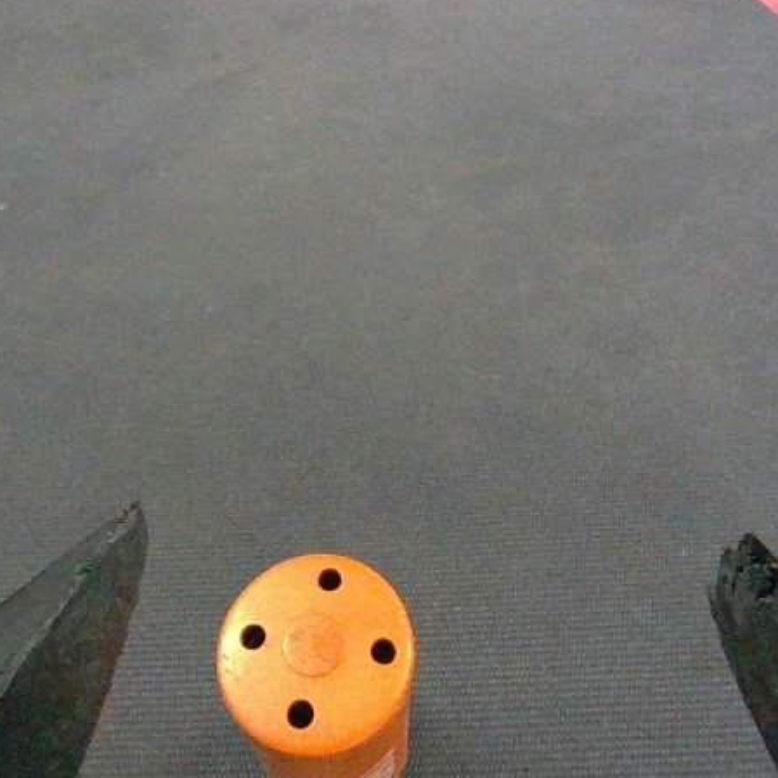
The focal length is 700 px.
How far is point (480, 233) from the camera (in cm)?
41.0
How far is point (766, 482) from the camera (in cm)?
27.8
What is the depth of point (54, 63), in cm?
61.7
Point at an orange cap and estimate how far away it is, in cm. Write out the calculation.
Position in the image: (314, 652)
Opposite edges: (217, 666), (413, 666)
Size in the image = 413 − 217 = 196 px
True size ≈ 4.1 cm
Distance from the camera = focal length × true size / size in the image = 700 × 4.1 / 196 = 14.6 cm
